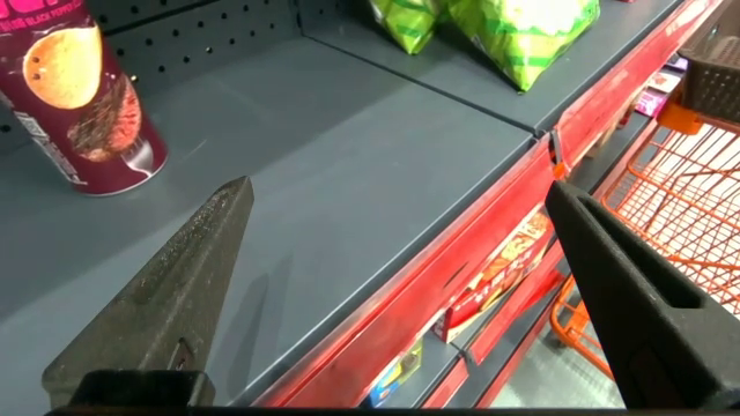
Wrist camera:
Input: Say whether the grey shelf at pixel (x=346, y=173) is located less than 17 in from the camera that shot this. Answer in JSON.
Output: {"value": true}
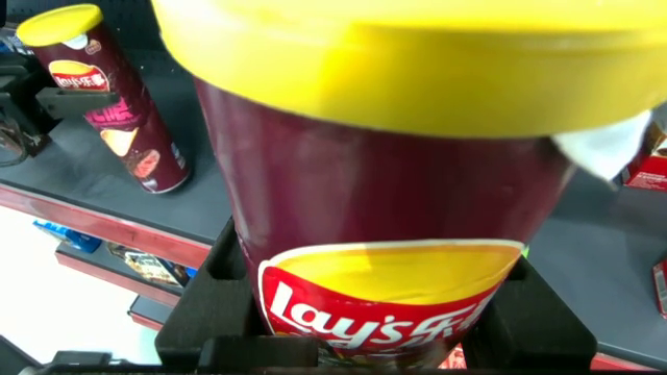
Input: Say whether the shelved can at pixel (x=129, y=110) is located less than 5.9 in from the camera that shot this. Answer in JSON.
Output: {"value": false}
